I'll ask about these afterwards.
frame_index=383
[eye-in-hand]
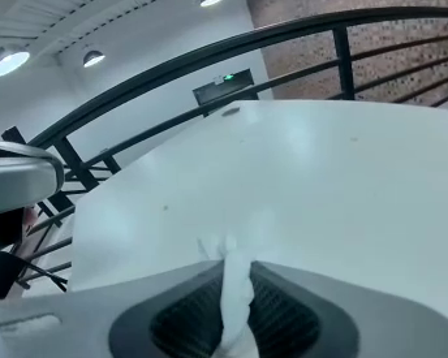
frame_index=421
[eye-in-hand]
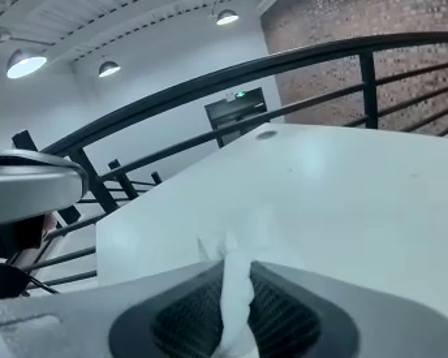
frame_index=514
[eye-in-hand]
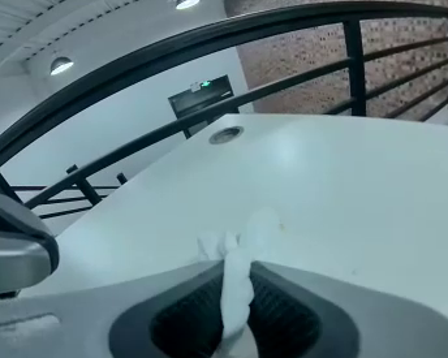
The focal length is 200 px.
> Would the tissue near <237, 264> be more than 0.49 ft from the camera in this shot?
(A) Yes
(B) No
B
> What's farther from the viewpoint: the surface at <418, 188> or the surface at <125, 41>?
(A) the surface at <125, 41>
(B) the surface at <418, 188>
A
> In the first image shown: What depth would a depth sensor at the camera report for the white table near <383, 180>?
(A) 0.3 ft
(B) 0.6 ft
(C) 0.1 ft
B
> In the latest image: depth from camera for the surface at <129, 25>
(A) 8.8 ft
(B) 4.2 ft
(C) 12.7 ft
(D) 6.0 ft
C
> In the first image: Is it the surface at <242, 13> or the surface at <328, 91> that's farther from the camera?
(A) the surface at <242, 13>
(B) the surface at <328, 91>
A
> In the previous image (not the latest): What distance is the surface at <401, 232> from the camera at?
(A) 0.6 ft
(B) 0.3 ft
A
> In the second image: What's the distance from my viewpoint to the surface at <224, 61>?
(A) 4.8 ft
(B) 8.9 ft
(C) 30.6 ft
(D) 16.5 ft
D
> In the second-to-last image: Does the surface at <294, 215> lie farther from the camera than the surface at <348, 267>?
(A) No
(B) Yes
B
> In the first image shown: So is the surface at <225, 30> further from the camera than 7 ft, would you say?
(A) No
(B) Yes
B
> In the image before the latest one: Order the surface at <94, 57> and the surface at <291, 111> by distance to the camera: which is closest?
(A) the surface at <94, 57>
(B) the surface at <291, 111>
B
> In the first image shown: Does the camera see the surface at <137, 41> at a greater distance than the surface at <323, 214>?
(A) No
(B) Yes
B
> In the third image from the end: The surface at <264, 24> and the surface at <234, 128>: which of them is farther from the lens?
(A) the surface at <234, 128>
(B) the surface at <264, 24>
B
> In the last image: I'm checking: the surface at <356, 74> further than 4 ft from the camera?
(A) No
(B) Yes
A
